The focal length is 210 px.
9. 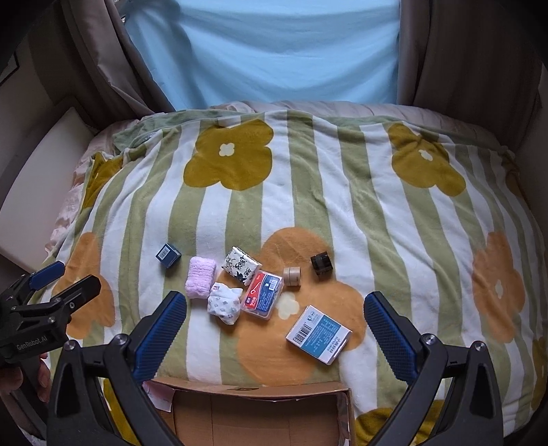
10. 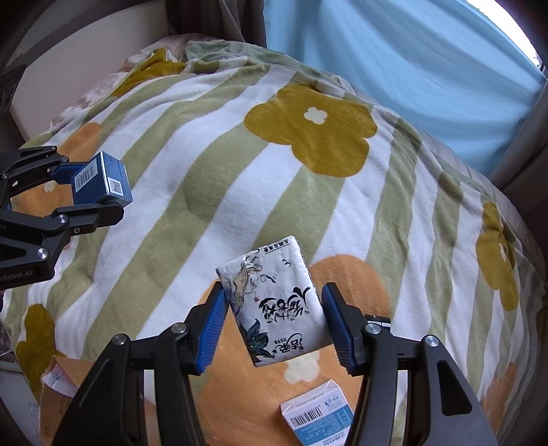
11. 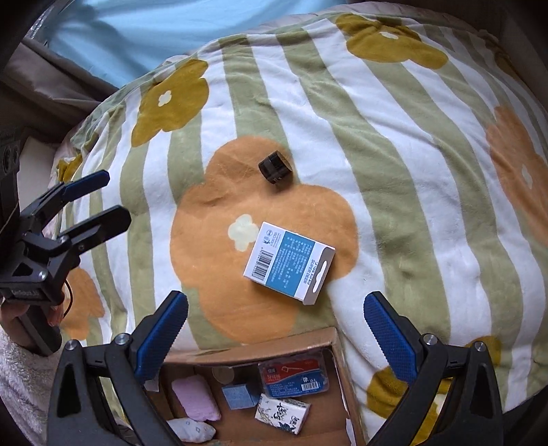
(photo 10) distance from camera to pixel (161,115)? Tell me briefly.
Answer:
Roughly 30.5 cm from the viewpoint.
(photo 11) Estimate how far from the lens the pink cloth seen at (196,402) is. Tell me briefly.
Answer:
20.5 cm, roughly.
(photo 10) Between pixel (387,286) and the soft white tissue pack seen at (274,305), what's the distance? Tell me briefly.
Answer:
Around 21.6 cm, point to point.
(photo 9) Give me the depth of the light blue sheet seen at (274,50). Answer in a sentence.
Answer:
The depth is 64.5 cm.
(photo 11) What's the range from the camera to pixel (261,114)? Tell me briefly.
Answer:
About 30.3 cm.
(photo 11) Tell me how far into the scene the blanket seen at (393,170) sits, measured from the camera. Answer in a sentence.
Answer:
Its depth is about 22.5 cm.
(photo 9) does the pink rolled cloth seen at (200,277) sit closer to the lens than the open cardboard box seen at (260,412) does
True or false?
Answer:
false
